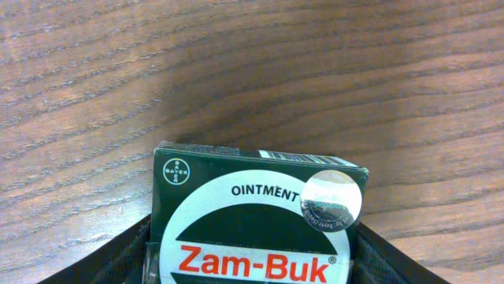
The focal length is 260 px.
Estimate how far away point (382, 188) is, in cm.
10.0
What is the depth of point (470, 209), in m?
0.10
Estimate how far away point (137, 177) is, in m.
0.10
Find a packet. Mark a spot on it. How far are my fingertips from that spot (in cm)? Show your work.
Where the fingertips would meet: pixel (249, 235), depth ≈ 9.5 cm
Packet: pixel (256, 209), depth ≈ 7.2 cm
Forward = object depth - fingertip depth = 7.2 - 9.5 = -2.3 cm
Right of the fingertips ≈ 0.2 cm
Down from the fingertips ≈ -1.6 cm
Distance = √(forward² + right² + down²) = √((-2.3)² + 0.2² + (-1.6)²) = 2.8 cm
